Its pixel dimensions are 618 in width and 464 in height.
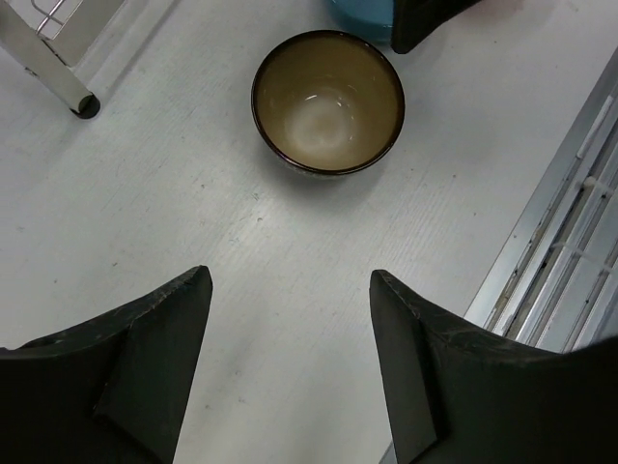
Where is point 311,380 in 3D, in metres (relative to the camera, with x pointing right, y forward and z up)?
(0.008, 0.303, -0.116)

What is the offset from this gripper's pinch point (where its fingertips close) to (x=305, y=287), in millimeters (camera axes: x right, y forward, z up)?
(9, 163, -26)

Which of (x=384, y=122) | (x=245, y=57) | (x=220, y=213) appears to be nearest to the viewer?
(x=384, y=122)

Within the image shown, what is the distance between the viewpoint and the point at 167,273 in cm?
30.6

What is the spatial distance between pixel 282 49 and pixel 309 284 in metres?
0.182

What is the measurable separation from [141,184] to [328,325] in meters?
0.194

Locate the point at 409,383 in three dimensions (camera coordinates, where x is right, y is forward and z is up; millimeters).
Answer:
(27, 92, -36)

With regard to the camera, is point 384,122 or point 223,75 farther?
point 223,75

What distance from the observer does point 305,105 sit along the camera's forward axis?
0.323m

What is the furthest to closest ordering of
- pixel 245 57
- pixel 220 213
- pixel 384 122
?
pixel 245 57, pixel 220 213, pixel 384 122

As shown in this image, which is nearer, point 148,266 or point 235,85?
point 148,266

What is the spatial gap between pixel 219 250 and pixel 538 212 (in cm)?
28.5

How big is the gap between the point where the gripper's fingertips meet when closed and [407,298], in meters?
0.054

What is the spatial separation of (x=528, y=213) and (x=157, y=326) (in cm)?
34.2

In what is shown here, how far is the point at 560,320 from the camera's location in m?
0.326

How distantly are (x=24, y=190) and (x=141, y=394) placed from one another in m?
0.298

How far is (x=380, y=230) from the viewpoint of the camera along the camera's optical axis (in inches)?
12.75

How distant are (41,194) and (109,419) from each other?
0.985 feet

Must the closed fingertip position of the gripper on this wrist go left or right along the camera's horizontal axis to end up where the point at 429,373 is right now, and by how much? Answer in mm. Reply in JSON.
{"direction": "right", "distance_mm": 32}

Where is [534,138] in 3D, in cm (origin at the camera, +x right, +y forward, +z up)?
(21.5, 34.7, 9.0)

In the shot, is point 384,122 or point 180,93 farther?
point 180,93

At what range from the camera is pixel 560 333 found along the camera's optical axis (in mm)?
324

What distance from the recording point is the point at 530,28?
36.3cm

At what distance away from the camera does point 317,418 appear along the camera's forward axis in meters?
0.299

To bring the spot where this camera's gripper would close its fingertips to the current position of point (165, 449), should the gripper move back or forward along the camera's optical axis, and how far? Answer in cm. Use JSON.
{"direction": "back", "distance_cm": 4.4}

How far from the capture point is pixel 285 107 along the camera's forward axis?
1.023 ft

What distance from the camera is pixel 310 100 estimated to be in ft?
1.054
